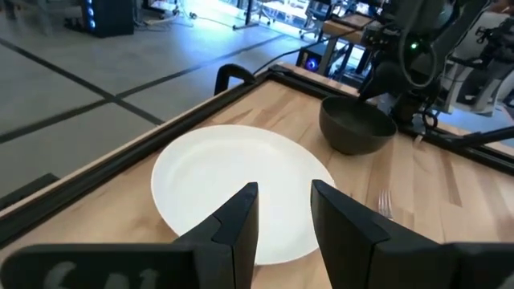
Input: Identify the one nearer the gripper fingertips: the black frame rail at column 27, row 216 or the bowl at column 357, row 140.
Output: Closer one's the black frame rail.
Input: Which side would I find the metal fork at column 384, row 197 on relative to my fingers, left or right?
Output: Right, that's it.
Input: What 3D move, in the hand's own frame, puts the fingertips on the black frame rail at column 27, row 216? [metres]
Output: It's 0.24 metres left, 0.10 metres down and 0.12 metres forward.
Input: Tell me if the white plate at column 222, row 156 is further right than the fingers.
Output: no
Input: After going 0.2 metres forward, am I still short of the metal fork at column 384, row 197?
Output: yes
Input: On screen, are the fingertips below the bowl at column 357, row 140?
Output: Yes.
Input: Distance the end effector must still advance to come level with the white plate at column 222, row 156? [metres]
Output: That'd be 0.28 metres.
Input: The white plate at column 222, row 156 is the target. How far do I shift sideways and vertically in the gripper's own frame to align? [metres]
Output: The alignment correction needed for the white plate at column 222, row 156 in the gripper's frame is 0.07 metres left and 0.10 metres down.
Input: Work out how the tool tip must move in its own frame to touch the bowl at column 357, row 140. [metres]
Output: The fingertips will meet the bowl at column 357, row 140 after a gripper-frame move of 0.16 metres right, 0.09 metres down and 0.33 metres forward.
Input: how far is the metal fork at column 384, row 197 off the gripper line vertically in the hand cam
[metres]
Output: The metal fork at column 384, row 197 is 0.17 metres down.
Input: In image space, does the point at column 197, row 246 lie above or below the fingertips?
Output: In the image, the point at column 197, row 246 is below the fingertips.
